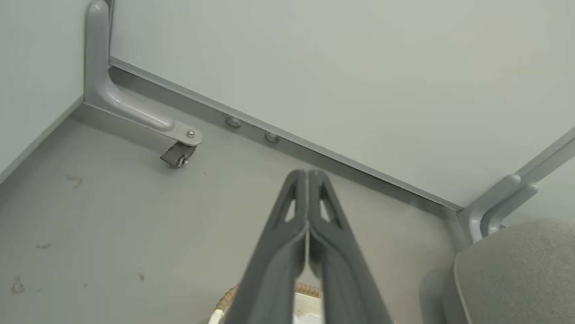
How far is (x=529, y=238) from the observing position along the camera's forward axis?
521 millimetres

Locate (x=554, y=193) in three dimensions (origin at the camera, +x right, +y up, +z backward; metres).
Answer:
(0.696, -0.081, -0.805)

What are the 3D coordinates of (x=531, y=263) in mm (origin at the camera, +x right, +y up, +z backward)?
(388, -161, -492)

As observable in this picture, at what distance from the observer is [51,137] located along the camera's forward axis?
578mm

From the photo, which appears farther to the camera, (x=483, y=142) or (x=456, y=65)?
(x=483, y=142)

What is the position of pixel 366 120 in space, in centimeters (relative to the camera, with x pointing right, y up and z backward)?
(17.3, 9.2, -70.6)

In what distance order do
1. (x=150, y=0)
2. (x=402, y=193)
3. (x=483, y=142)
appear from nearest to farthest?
(x=150, y=0)
(x=483, y=142)
(x=402, y=193)

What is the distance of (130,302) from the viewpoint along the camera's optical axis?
462 millimetres

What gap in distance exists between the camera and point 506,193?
0.797 m

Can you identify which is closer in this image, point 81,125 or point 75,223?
point 75,223

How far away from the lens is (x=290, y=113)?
2.340ft

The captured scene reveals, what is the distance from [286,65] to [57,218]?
18.34 inches

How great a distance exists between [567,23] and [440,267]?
575 millimetres

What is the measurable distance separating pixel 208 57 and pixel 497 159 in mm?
692

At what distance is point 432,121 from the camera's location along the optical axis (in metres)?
0.694

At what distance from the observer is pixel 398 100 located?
2.189 feet

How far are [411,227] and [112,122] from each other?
74.4 centimetres

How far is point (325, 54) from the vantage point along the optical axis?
615mm

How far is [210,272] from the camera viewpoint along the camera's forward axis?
54.0cm

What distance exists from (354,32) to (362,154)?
0.293 meters

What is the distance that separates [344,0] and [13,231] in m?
0.619

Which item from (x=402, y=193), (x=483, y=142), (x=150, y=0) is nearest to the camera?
(x=150, y=0)

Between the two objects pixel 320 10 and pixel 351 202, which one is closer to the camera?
pixel 320 10
